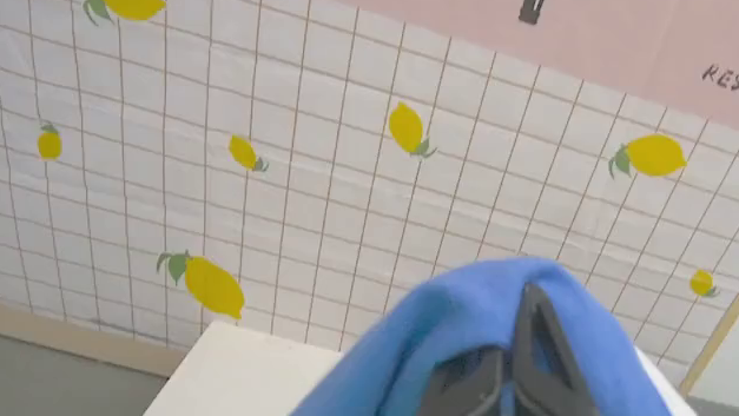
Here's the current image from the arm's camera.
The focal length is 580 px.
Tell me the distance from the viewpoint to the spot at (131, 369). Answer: It's 97.8 cm away.
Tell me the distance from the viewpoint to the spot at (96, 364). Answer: It's 98.1 cm away.
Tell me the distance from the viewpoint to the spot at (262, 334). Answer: It's 88.3 cm away.
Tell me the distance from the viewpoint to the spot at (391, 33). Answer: It's 64.8 cm away.
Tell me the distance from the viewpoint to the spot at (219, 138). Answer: It's 74.8 cm away.
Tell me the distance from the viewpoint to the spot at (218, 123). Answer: It's 73.9 cm away.
